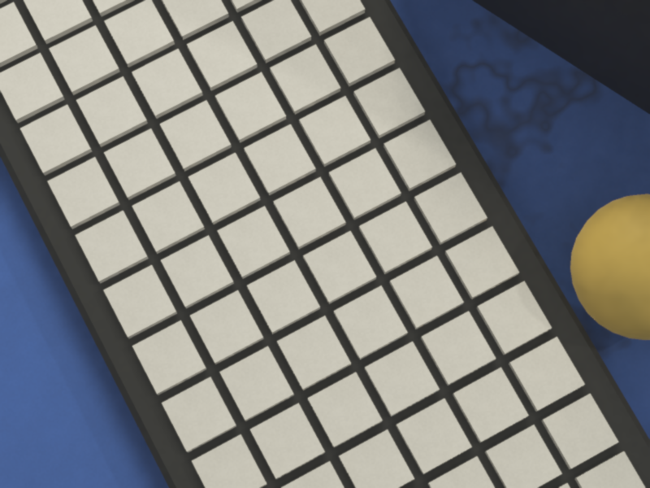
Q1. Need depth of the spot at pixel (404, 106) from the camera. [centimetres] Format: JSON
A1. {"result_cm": 43.1}

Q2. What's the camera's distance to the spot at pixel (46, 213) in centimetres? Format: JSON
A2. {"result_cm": 42.6}

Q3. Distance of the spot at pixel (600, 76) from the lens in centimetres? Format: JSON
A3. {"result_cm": 44.7}

